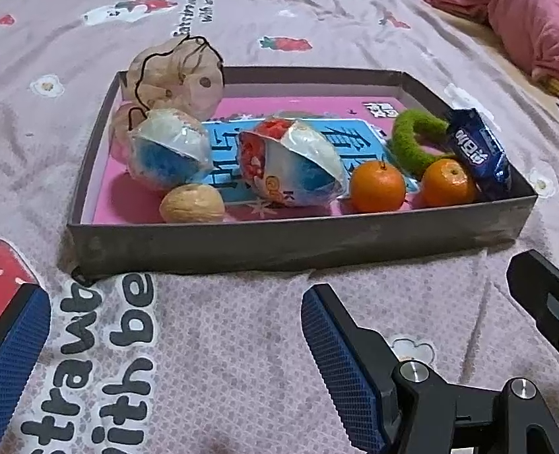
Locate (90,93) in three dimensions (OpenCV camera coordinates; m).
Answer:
(-0.182, -0.131, 0.352)

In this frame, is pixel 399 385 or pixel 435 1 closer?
pixel 399 385

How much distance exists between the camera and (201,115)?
0.28 m

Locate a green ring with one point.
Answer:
[411,140]

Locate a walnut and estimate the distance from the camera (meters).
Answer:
[191,204], 0.213 meters

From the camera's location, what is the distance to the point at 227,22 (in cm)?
55.5

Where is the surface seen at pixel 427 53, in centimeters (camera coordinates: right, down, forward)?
(24.5, -25.6, 56.6)

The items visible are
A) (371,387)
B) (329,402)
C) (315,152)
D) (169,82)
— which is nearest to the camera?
(371,387)

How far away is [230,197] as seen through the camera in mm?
264

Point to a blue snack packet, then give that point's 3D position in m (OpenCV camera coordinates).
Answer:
(477,148), at (0.137, -0.048, 0.251)

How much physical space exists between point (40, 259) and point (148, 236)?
67 millimetres

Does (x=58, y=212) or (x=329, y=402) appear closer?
(x=329, y=402)

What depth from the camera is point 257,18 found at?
58.7cm

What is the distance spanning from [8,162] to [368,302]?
0.28 m

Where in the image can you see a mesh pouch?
(179, 78)

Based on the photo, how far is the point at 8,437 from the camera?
0.417 feet

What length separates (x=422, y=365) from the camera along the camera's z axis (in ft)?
0.28

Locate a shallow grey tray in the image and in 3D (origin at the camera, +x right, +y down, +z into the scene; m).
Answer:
[291, 247], at (0.006, 0.011, 0.217)

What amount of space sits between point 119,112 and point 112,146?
0.03m

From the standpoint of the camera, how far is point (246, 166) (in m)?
0.24

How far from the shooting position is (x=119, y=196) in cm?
24.8

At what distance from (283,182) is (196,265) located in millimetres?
68
